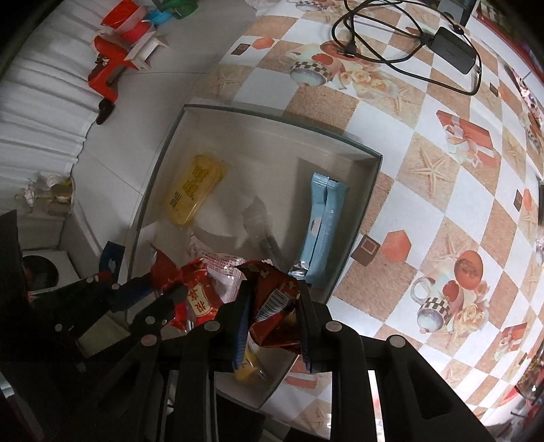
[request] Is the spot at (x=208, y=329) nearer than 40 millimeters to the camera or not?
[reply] No
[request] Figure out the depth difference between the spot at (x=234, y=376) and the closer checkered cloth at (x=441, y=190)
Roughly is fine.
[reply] About 62 millimeters
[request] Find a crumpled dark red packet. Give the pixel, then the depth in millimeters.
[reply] (x=275, y=299), 102 millimeters
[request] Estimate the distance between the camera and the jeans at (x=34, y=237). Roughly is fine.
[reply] Not in frame
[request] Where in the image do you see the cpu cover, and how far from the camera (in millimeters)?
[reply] Cpu cover not visible
